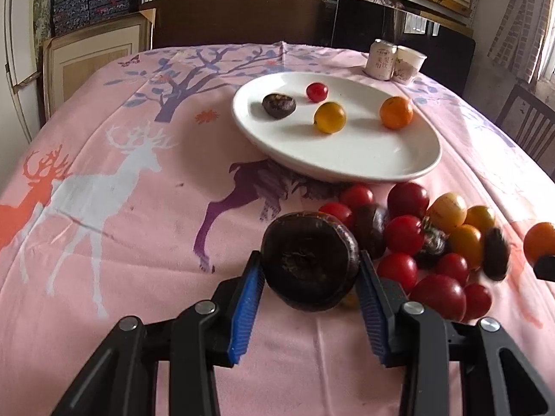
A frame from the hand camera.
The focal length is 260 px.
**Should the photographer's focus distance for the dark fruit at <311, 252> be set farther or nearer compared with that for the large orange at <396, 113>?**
nearer

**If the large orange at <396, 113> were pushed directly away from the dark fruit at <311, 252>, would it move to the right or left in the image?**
right

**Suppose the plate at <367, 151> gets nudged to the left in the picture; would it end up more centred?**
yes

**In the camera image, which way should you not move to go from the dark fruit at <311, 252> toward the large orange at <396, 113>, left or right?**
left

